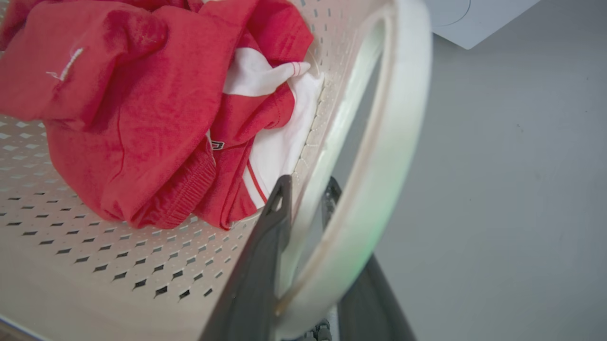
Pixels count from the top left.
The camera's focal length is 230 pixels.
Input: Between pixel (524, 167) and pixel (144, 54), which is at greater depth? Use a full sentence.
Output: In terms of distance to the camera, between pixel (524, 167) and pixel (144, 54) the larger belongs to pixel (524, 167).
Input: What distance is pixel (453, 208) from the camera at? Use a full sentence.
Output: Looking through the camera, pixel (453, 208) is about 17.2 inches away.
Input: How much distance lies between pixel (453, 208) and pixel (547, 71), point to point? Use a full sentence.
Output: A string stretched from pixel (453, 208) to pixel (547, 71) would measure 14.1 inches.
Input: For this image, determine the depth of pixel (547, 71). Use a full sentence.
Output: Pixel (547, 71) sits 18.1 inches from the camera.
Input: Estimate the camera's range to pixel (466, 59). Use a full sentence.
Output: The range from the camera to pixel (466, 59) is 17.8 inches.
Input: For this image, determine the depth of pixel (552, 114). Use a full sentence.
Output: From where the picture was taken, pixel (552, 114) is about 17.9 inches away.
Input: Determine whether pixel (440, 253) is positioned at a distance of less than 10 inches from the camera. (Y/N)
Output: N
